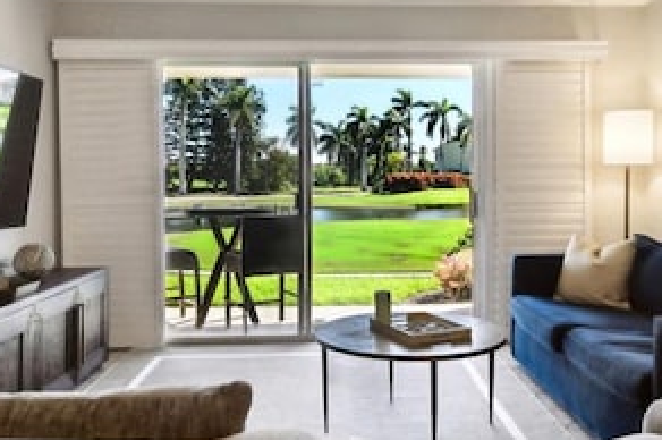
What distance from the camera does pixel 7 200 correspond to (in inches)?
145

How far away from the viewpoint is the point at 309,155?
4804 mm

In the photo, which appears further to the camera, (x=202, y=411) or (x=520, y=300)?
(x=520, y=300)

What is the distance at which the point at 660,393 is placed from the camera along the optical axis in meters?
2.50

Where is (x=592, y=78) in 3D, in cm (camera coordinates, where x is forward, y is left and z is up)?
(472, -189, 103)

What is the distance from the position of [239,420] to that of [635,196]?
429 cm

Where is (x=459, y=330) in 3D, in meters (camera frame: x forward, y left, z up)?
(3.01, -0.56, -0.46)

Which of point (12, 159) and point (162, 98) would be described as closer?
point (12, 159)

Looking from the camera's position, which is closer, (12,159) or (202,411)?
(202,411)

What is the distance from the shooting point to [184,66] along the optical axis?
15.5 ft

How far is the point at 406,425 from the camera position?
328cm

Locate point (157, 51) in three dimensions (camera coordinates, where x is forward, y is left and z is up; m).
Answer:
(4.51, 1.19, 1.17)

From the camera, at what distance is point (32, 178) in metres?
4.24

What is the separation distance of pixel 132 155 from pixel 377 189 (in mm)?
1780

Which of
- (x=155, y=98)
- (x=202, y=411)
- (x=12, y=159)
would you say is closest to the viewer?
(x=202, y=411)

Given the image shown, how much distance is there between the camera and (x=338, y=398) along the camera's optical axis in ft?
12.0

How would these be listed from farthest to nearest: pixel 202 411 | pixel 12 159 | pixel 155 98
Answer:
pixel 155 98
pixel 12 159
pixel 202 411

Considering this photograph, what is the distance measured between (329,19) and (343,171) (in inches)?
43.4

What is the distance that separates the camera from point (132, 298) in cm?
472

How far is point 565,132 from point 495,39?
0.83m

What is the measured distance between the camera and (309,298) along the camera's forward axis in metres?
4.87

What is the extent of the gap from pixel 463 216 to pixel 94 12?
3.05m

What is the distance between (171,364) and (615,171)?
3.31m
